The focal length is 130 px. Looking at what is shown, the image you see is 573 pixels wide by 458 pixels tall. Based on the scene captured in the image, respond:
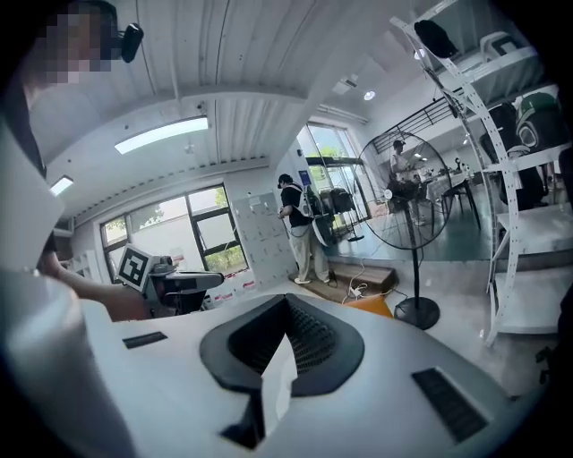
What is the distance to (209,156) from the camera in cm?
252.6

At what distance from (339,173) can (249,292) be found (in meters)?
5.033

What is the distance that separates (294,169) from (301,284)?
3083 mm

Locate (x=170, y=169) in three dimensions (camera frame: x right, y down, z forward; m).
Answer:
(-2.451, -1.269, 2.258)

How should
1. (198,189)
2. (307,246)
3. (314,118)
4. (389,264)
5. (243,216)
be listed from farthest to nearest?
(314,118), (198,189), (243,216), (307,246), (389,264)

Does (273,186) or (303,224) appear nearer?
(303,224)

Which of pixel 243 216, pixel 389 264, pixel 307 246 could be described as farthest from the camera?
pixel 243 216

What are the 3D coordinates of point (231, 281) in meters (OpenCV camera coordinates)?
(-1.043, 1.030, 2.446)

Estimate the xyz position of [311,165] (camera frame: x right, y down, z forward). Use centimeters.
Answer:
(89.4, -218.1, 435.4)

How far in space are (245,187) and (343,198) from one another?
2.470 meters

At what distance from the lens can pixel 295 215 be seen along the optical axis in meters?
1.878

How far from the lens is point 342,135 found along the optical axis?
547.7 centimetres

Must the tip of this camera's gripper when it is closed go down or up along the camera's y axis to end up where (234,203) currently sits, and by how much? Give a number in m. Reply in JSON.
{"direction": "up", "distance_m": 0.557}

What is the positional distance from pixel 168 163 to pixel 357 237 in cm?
446.0

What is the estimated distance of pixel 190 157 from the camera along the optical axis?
7.407 ft

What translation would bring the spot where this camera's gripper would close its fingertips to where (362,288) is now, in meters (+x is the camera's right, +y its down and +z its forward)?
(0.908, 0.649, 1.279)

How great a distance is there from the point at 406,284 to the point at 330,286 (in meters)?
0.983

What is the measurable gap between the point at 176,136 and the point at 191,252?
2462 millimetres

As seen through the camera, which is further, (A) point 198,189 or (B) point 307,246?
(A) point 198,189

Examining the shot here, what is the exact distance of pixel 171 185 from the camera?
8.221 feet

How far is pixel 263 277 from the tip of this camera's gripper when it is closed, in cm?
274.9

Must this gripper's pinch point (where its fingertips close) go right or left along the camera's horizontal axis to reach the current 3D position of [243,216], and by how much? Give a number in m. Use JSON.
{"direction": "left", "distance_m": 0.830}

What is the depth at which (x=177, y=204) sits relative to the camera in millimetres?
2821

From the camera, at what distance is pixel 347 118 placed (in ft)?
16.967

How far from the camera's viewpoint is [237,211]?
8.557 feet

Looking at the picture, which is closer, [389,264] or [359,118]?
[389,264]

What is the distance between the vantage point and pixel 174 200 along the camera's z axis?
2.790 meters
